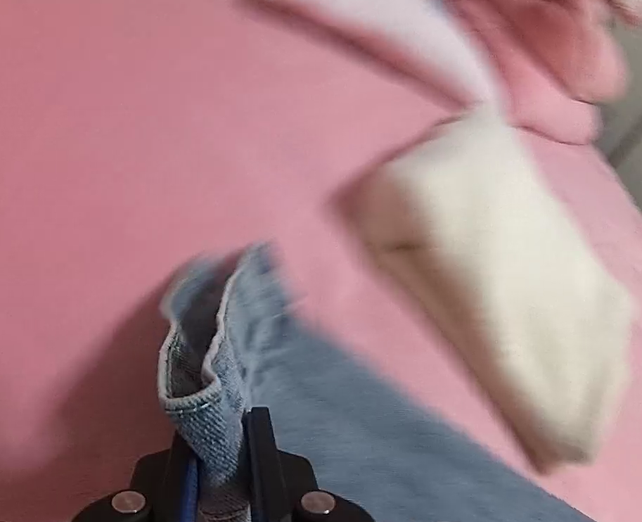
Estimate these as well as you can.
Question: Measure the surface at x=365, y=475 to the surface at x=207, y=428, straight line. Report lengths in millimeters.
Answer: About 86 mm, straight-line.

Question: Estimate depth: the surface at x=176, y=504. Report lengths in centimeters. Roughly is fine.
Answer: Its depth is about 7 cm.

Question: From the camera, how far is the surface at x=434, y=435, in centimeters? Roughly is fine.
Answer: I'd estimate 17 cm.

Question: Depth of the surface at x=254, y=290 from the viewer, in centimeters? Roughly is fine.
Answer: Somewhere near 15 cm.

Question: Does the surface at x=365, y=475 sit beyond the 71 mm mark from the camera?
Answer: Yes.

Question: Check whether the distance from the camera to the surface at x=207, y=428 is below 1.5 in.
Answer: No.

